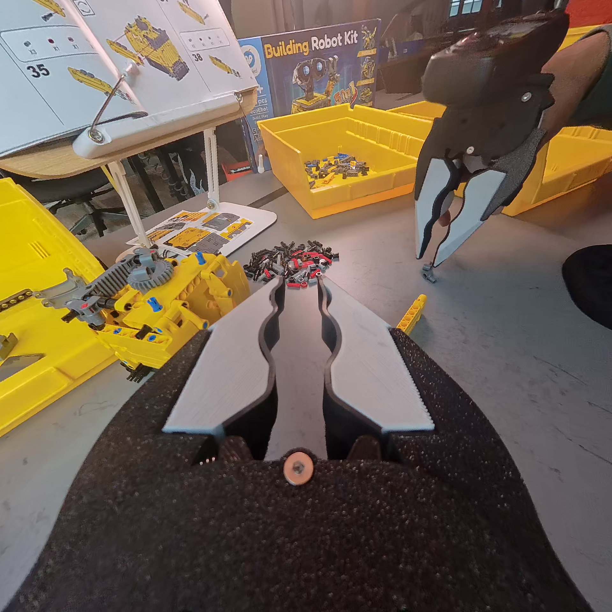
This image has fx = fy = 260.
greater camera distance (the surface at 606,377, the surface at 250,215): the surface at 250,215
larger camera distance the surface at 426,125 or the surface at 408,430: the surface at 426,125
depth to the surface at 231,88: 0.337 m
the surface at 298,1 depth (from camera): 0.516 m
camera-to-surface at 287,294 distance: 0.301 m
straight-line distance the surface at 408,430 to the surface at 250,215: 0.446 m
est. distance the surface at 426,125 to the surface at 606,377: 0.382 m
